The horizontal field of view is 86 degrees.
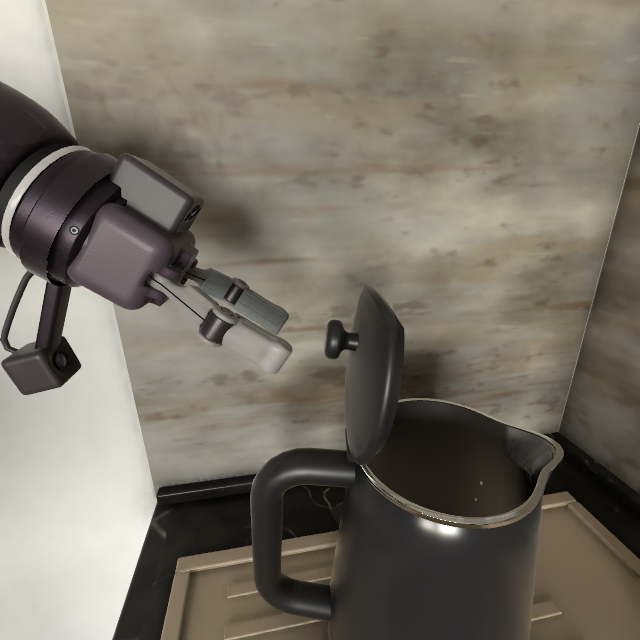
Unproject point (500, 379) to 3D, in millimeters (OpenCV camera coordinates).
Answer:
(251, 83, 477)

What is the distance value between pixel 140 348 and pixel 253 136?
0.250 meters

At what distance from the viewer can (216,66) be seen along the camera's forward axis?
0.998 ft

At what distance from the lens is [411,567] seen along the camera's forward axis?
0.194 meters

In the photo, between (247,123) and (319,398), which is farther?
(319,398)

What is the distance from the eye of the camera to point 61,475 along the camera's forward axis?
419 mm

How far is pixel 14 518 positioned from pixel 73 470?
10.1 cm

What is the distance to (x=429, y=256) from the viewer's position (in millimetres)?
399

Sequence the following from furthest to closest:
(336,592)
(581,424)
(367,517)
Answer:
(581,424), (336,592), (367,517)

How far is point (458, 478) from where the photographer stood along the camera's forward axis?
30.9 cm

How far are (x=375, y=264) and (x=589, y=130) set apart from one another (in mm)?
280

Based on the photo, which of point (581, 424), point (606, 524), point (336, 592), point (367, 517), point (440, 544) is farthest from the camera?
point (581, 424)

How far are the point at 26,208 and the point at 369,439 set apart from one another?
18.0 cm

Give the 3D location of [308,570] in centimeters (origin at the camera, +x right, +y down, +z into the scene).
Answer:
(-1.2, 25.3, 34.6)

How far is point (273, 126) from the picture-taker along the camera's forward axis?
327mm

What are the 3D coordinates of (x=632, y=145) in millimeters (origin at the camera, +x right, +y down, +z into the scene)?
(363, -202, 398)

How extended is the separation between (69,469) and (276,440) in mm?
252

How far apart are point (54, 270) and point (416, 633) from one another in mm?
277

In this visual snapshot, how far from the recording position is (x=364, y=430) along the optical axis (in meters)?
0.172

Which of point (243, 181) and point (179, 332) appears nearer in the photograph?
point (243, 181)

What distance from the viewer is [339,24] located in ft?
1.017

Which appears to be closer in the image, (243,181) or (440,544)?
(440,544)

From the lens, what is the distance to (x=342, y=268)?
0.385 meters
